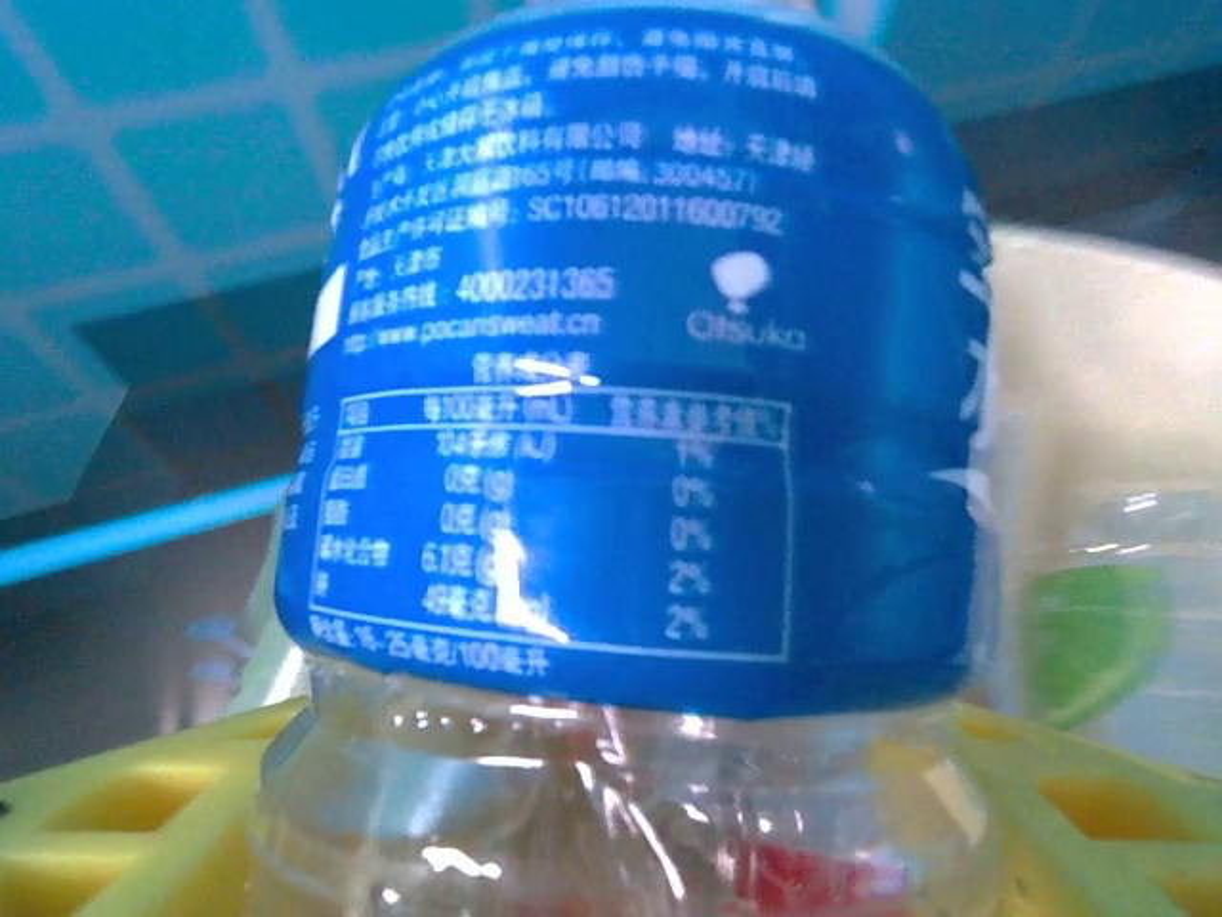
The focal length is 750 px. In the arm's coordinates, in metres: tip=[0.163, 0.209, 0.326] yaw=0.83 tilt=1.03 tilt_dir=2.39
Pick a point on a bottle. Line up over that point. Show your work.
Bottle: at (638, 495)
Where the gripper would land: (620, 730)
Offset right in the image ≈ 0.000 m
Offset up in the image ≈ 0.008 m
Image right, in the arm's axes = (cos(yaw), sin(yaw)) = (cos(0.83), sin(0.83)) = (0.675, 0.738)
Image up, in the arm's axes = (-sin(yaw), cos(yaw)) = (-0.738, 0.675)
Move = offset right × image right + offset up × image up = 0.000 × (0.675, 0.738) + 0.008 × (-0.738, 0.675) = (-0.006, 0.005) m
Target = tip + move = (0.163, 0.209) + (-0.006, 0.005) = (0.157, 0.214) m
Distance to move = √((-0.006)² + 0.005²) = 0.008 m
Lined up before the move (within 0.02 m)? 0.008 < 0.02, so yes
